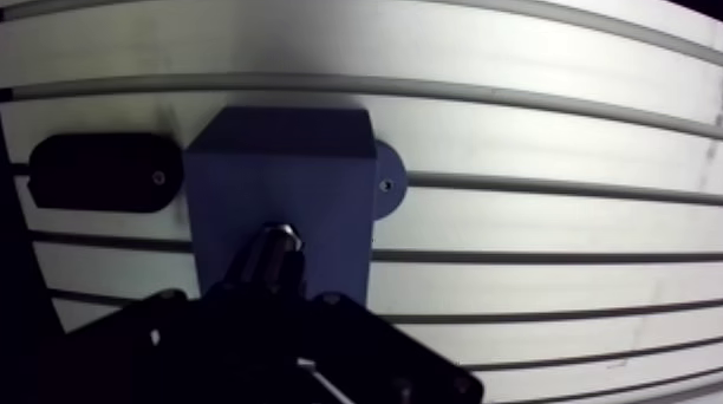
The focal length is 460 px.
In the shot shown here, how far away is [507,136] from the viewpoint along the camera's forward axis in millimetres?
236

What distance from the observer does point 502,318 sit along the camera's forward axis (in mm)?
299

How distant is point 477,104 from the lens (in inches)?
8.96

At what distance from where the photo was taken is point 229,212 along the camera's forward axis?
0.17 meters

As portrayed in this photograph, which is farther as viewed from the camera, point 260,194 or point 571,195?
point 571,195

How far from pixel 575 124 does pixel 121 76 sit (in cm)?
25.2

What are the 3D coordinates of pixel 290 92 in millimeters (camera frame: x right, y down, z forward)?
(-36, -55, 222)

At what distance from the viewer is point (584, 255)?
28.0 cm

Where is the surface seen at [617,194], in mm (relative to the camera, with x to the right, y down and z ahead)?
(165, -6, 259)

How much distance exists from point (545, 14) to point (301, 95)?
13.6 centimetres

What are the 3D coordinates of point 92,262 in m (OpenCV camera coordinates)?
(-0.180, 0.040, 0.263)

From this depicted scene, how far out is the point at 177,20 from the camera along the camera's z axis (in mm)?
201

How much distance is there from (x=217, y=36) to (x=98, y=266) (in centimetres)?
17.3

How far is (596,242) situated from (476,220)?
9.0 cm

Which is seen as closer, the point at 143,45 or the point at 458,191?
the point at 143,45

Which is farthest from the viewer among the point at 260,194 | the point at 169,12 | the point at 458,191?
the point at 458,191

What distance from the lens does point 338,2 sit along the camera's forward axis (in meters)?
0.20

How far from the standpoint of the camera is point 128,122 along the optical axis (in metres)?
0.22

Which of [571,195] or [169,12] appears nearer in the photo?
[169,12]

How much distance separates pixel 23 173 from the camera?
0.773ft

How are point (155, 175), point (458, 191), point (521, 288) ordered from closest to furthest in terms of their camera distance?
point (155, 175)
point (458, 191)
point (521, 288)

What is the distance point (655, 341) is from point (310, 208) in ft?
1.10

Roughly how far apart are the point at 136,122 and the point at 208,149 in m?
0.09
